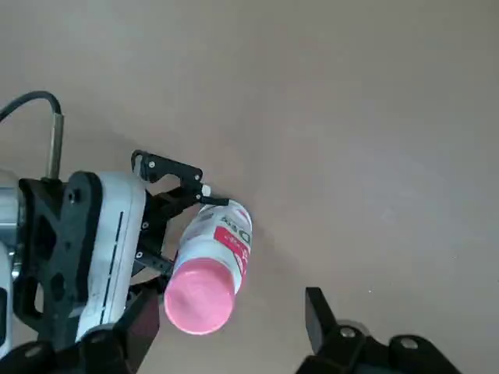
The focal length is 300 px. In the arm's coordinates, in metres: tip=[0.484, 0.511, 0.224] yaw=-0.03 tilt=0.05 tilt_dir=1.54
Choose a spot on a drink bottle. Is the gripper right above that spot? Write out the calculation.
Drink bottle: pixel (222, 241)
Spot straight below the gripper: (236, 279)
Error right in the image ≈ -0.010 m
Error up in the image ≈ 0.016 m
Image right, in the arm's axes = (cos(yaw), sin(yaw)) = (cos(-0.03), sin(-0.03)) = (1.000, -0.030)
Image up, in the arm's axes = (-sin(yaw), cos(yaw)) = (0.030, 1.000)
Move = error right × image right + error up × image up = -0.010 × (1.000, -0.030) + 0.016 × (0.030, 1.000) = (-0.010, 0.016) m
New position = tip + move = (0.484, 0.511) + (-0.010, 0.016) = (0.474, 0.527) m
Distance to move = √((-0.010)² + 0.016²) = 0.019 m
Lined up (within 0.02 m)? 0.019 < 0.02, so yes
